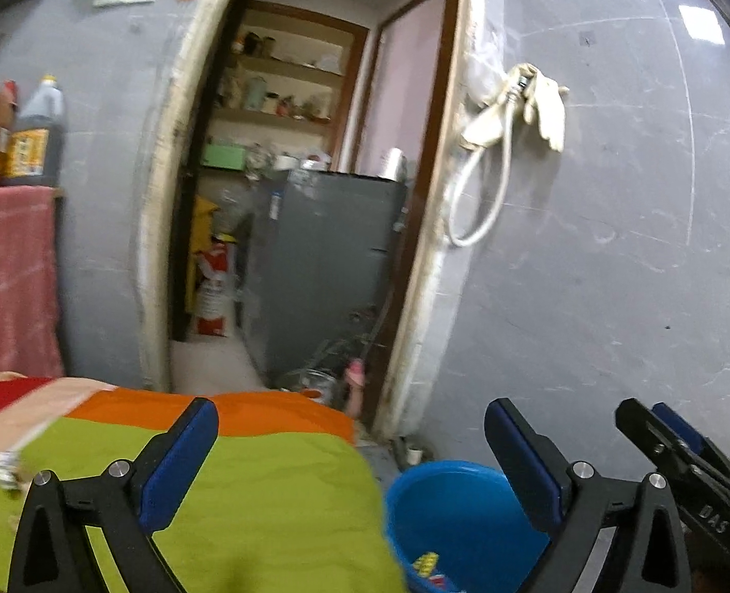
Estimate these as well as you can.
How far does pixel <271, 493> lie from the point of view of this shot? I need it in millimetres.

222

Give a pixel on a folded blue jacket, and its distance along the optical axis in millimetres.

Not in the image.

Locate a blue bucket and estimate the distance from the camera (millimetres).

<450, 510>, 438 millimeters

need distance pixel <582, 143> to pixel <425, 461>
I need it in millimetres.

1042

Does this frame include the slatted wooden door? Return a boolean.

False

